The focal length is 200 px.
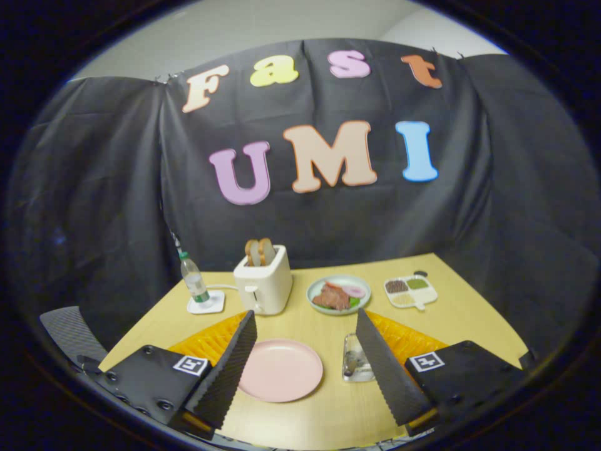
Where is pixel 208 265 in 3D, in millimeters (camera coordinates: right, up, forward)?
(-502, -241, 1012)

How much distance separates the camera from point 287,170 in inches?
32.73

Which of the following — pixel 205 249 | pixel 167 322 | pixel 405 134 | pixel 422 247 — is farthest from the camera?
pixel 205 249

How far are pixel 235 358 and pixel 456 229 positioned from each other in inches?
39.92

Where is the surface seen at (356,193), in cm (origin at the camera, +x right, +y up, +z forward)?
(23.3, 15.7, 82.9)

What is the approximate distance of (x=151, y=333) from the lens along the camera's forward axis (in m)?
0.439

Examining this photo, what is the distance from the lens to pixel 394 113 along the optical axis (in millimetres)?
690

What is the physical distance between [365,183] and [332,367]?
29.82 inches

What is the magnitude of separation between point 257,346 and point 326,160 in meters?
0.776

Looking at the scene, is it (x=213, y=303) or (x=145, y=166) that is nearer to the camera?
(x=213, y=303)

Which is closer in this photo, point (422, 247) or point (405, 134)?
point (405, 134)

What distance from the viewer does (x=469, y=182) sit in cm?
67.3

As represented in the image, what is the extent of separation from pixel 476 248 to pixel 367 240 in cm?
58.6

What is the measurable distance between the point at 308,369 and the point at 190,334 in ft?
1.239

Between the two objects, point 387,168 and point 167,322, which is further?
point 387,168

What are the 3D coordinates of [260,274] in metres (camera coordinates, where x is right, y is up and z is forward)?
(-0.106, -0.148, 0.520)

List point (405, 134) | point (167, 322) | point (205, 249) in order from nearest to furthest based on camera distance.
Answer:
point (167, 322)
point (405, 134)
point (205, 249)

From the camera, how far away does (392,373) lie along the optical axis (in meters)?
0.060

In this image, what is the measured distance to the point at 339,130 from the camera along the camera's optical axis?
75.1 centimetres

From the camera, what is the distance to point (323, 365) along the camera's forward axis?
13.84 inches

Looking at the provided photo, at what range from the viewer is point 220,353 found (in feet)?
0.256

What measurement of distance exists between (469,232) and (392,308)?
0.636 meters

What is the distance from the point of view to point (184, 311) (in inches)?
23.17
